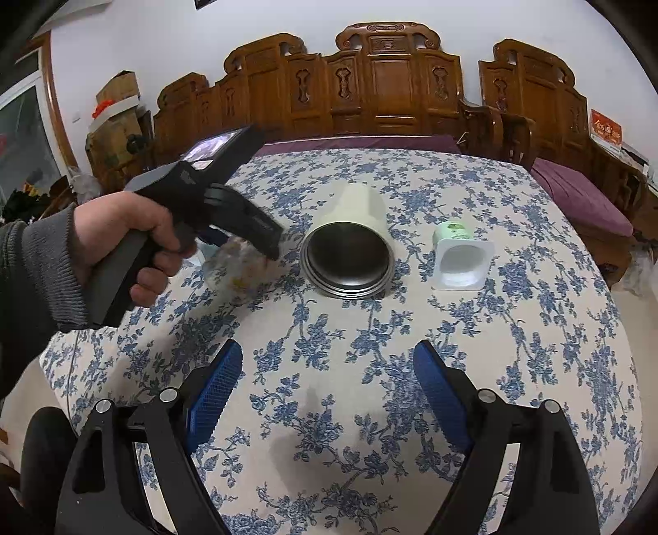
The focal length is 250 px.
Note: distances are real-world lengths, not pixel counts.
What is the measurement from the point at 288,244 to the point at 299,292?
0.312 feet

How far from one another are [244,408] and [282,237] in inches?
9.55

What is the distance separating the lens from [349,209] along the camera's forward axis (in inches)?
9.24

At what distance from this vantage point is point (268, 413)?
18.9 cm

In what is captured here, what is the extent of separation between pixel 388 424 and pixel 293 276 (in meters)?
0.197

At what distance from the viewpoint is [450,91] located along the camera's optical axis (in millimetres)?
875

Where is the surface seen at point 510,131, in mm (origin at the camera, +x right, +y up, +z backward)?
(616, 491, -579)

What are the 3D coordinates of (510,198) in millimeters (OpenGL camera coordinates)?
(353, 152, -378)

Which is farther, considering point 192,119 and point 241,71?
point 192,119

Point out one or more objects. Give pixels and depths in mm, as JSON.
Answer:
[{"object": "yogurt pot", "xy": [461, 259], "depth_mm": 236}]

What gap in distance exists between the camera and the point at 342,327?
24.4 cm

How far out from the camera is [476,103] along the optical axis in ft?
2.955

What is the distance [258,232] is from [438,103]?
4.040ft

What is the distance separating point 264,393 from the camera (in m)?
0.203

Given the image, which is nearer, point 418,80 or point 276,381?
point 276,381

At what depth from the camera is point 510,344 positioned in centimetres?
19.5

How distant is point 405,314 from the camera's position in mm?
243

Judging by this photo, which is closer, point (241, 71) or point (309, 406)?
point (309, 406)
